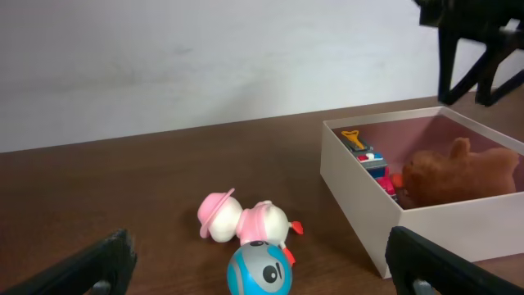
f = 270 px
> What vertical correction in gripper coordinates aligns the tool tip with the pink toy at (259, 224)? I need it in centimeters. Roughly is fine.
13 cm down
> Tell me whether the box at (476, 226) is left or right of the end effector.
right
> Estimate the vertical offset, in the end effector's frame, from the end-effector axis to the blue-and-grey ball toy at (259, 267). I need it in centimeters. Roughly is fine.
11 cm down
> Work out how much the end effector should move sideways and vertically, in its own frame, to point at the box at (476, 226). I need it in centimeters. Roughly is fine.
20 cm right, then 10 cm down
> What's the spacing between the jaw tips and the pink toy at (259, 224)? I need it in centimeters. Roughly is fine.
19 cm
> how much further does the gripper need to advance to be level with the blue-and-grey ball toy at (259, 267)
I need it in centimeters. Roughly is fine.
8 cm
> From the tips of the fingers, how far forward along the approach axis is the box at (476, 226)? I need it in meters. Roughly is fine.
0.12 m
